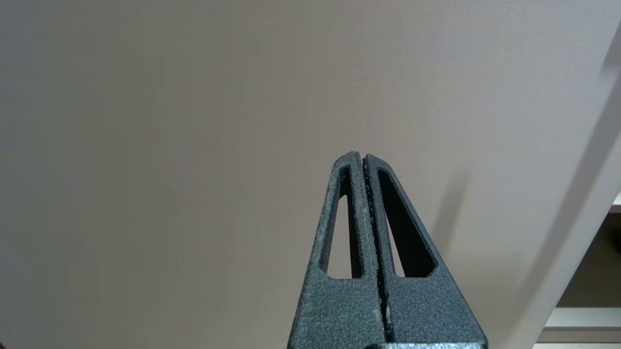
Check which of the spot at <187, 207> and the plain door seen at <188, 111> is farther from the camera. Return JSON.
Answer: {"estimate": "spot at <187, 207>"}
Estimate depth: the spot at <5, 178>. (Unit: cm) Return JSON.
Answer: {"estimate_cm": 47.3}
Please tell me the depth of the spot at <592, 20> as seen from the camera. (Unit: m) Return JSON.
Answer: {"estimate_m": 0.362}
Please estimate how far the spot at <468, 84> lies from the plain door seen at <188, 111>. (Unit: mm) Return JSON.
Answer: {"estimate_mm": 307}
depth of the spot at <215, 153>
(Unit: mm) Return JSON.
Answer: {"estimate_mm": 451}
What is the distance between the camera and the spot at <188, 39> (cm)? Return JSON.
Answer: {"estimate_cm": 37.8}
